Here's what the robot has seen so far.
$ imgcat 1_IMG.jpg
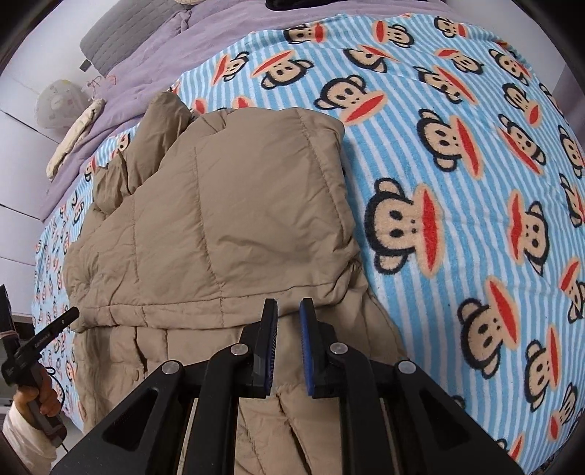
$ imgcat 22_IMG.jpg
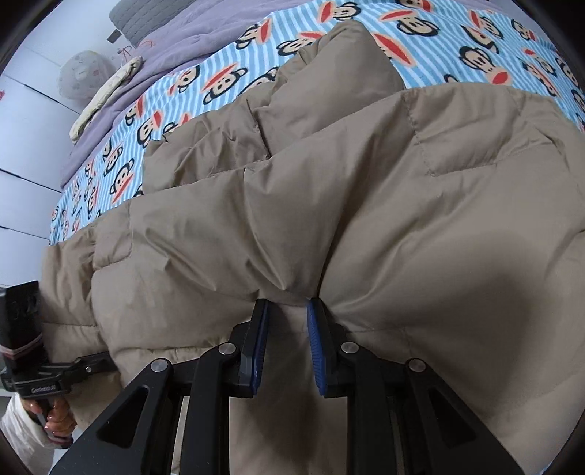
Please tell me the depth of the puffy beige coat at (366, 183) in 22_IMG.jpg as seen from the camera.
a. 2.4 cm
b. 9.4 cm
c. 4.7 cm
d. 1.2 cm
b
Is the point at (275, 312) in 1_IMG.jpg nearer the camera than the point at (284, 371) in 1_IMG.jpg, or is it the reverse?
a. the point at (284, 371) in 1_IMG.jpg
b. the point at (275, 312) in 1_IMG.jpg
b
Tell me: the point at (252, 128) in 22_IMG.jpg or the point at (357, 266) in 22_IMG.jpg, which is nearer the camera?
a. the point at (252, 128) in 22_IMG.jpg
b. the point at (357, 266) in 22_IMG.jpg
b
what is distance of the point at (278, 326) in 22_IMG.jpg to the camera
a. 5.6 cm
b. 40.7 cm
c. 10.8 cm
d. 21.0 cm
c
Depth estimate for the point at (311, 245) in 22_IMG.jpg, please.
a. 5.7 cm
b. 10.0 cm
b
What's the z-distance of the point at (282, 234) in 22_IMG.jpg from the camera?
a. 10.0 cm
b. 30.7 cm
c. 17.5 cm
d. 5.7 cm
a
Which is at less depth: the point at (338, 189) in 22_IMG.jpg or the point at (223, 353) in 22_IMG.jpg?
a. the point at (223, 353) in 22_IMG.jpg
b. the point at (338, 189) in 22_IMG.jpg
a
